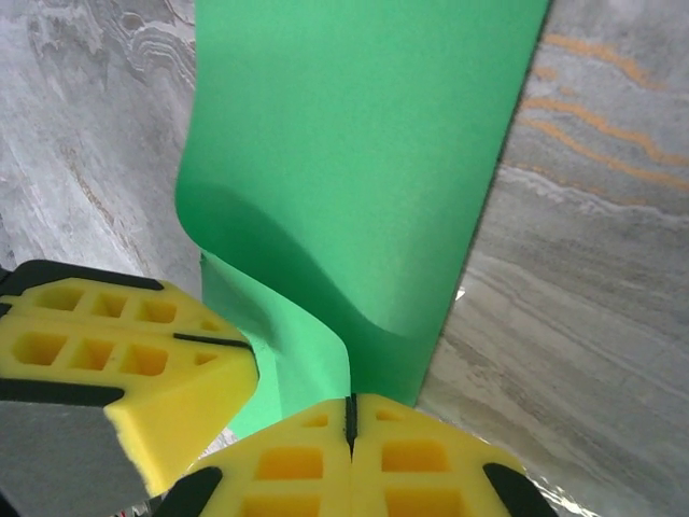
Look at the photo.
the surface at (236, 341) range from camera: 12.0 cm
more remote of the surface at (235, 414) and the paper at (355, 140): the surface at (235, 414)
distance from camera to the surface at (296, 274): 11.5 cm
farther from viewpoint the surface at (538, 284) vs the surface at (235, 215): the surface at (235, 215)
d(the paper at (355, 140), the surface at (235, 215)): 5.6 cm
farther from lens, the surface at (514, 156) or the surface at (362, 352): the surface at (362, 352)
